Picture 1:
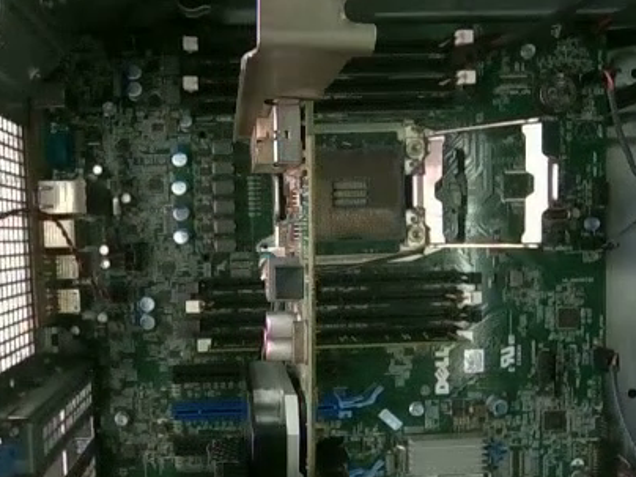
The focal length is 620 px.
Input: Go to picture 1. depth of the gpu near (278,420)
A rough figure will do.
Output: 136 millimeters
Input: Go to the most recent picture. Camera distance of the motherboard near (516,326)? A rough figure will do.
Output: 357 millimeters
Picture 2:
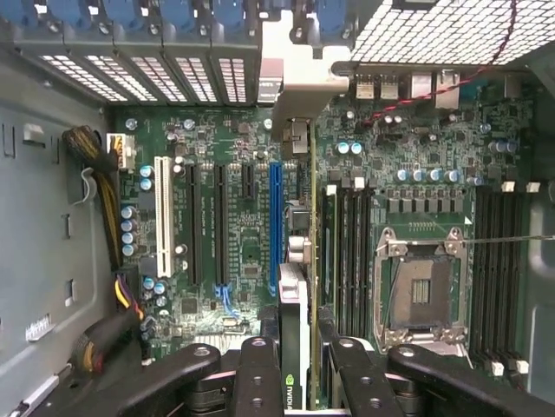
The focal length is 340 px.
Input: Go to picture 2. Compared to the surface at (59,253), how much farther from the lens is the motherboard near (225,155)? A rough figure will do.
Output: 68 millimeters
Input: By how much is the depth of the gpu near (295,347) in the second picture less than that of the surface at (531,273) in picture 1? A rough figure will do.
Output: 224 millimeters
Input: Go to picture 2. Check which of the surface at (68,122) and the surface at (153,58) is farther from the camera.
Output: The surface at (68,122)
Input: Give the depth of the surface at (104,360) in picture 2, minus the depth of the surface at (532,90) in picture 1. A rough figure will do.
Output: -157 millimeters
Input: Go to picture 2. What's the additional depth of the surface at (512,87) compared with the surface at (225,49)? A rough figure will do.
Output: 94 millimeters
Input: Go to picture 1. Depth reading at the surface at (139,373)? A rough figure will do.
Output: 332 millimeters
